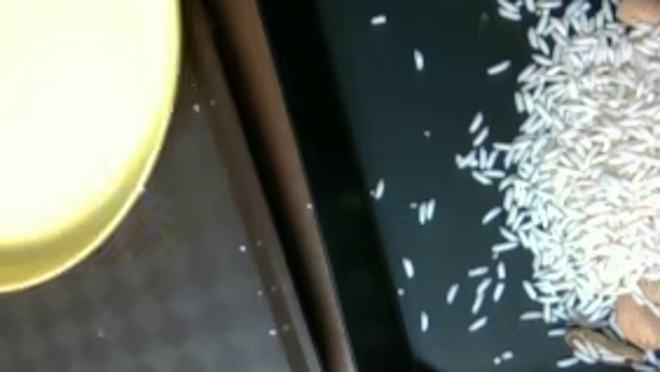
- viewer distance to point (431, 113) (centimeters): 25
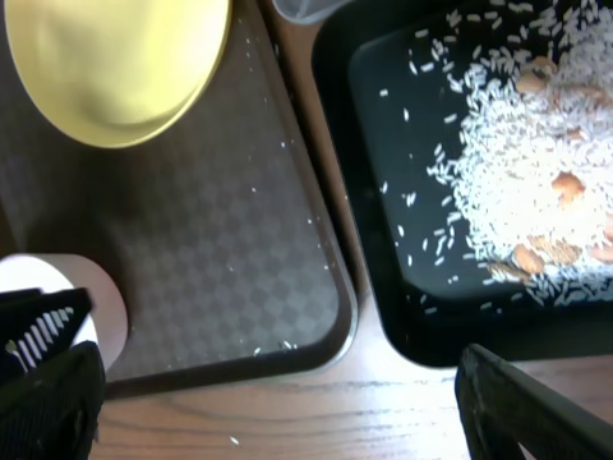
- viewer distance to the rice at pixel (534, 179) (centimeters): 22
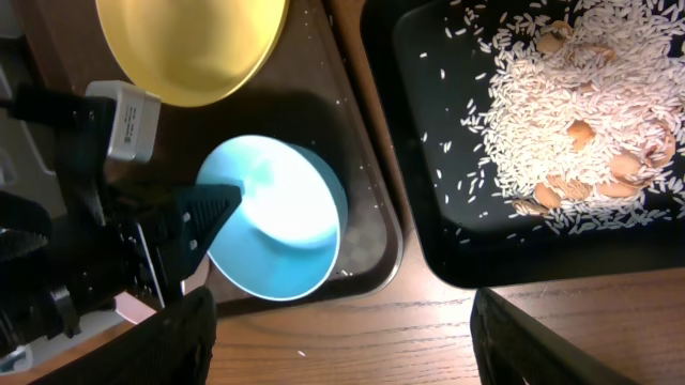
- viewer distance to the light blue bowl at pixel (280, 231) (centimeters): 28
